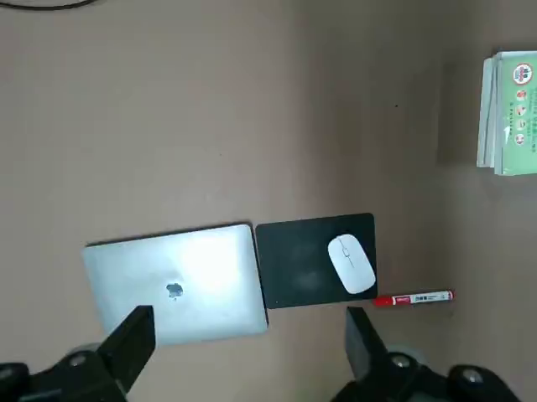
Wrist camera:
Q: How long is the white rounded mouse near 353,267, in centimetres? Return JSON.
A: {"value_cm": 11.1}
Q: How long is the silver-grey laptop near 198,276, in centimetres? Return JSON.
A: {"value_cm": 30.3}
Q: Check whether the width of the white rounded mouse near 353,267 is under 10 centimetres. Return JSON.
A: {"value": true}
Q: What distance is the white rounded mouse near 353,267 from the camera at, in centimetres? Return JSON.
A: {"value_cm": 56.0}
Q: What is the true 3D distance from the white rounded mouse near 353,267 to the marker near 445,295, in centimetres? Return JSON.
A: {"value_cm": 18.5}
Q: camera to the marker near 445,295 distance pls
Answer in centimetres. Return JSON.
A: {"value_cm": 58.7}
